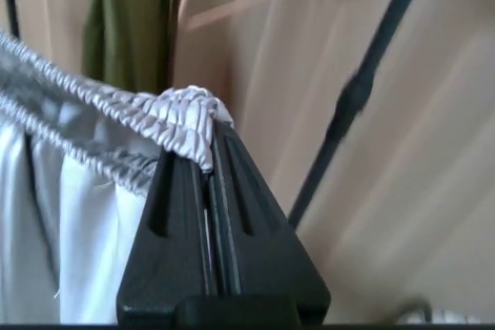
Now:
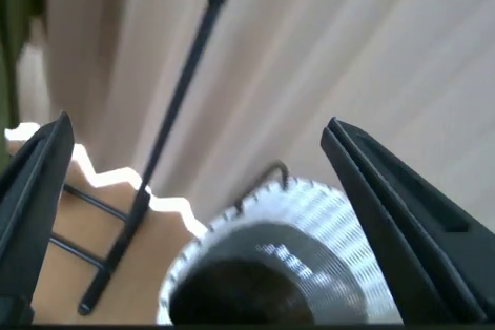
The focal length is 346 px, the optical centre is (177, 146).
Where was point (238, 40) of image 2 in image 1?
[352, 150]
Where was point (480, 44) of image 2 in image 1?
out of view
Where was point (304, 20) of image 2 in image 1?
[430, 131]
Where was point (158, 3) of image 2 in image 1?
[266, 118]
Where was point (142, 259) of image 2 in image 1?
out of view
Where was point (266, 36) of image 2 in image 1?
[385, 146]
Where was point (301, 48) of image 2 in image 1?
[429, 158]
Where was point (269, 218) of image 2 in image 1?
out of view
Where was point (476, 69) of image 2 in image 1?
out of view
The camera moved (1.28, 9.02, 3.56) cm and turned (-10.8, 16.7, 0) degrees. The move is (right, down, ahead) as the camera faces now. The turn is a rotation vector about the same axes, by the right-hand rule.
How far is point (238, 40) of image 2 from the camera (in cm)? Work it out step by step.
Same point in image 1: (352, 150)
Lens distortion: small
Corrected for the turn = (352, 150) rotated by (10.8, -16.7, 0) degrees = (240, 86)
Disparity in y = 86 - 40 = 46 px
Pixels from centre = 86 - 146 = -60 px
Depth = (focal length × move down - pixels from centre × move ahead) / disparity = (346 × 9.02 - (-60) × 3.56) / 46 = (3120.92 - (-213.6)) / 46 = 3334.52 / 46 = 72.5 cm
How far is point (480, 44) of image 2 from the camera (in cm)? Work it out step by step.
Same point in image 1: out of view, so can't triangulate
Depth ≈ 62.8 cm
